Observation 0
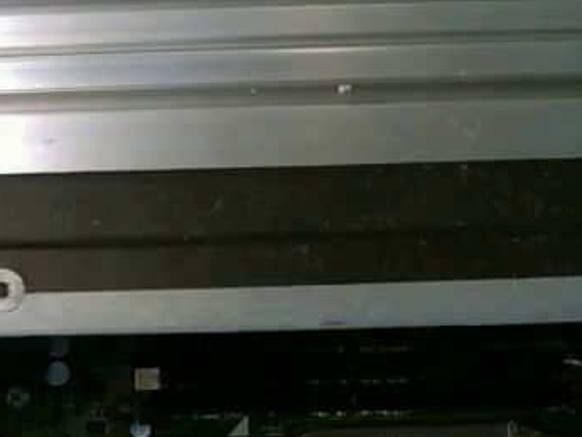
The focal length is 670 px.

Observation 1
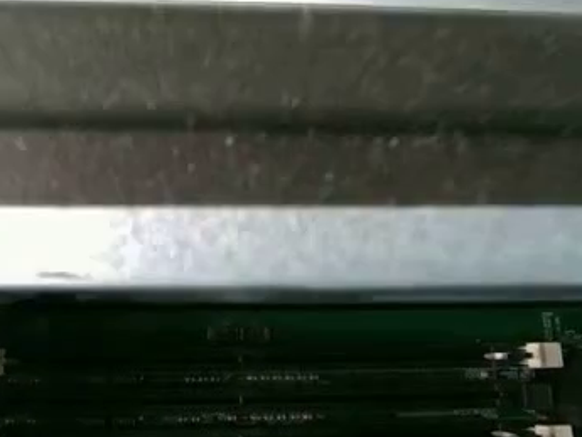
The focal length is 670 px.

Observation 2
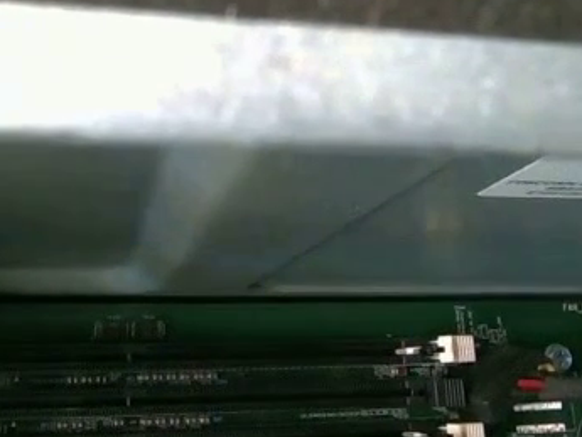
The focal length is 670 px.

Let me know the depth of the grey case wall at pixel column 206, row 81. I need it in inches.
1.0 inches.
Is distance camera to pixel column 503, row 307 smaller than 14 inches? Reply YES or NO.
YES.
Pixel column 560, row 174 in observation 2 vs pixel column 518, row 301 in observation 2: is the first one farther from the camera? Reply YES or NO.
NO.
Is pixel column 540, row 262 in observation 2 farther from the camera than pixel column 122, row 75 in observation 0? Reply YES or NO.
NO.
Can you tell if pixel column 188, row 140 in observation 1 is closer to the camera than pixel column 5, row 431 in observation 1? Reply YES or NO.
YES.
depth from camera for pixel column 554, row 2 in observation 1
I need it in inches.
9.8 inches.
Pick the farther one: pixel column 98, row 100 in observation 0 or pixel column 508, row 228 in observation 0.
Pixel column 98, row 100 in observation 0.
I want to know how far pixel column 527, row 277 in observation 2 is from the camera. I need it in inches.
6.7 inches.
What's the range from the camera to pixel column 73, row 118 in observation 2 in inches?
0.9 inches.
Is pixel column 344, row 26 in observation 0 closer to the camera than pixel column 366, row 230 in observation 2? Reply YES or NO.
NO.
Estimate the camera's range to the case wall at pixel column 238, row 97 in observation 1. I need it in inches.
1.6 inches.
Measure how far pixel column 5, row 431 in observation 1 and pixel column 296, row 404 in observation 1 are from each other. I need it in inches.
3.0 inches.
